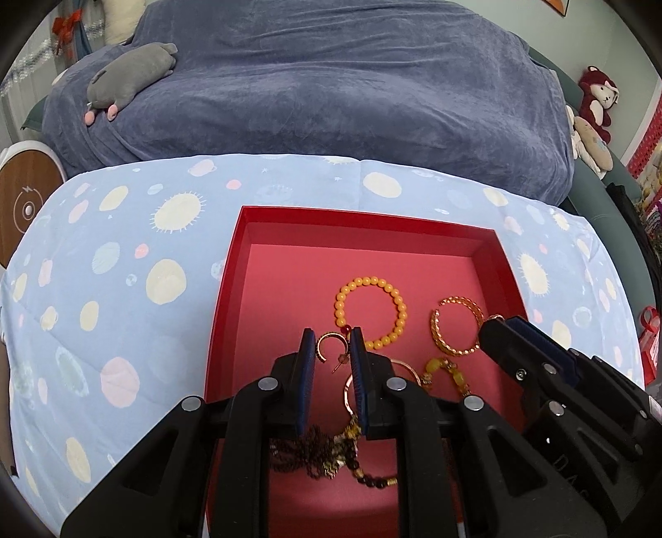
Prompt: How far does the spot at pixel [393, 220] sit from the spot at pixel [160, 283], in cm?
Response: 22.0 cm.

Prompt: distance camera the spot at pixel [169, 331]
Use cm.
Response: 17.8 cm.

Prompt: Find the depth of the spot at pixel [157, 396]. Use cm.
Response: 14.8 cm.

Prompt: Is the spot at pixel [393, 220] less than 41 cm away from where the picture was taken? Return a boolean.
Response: True

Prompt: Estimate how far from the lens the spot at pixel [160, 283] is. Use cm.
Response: 20.0 cm.

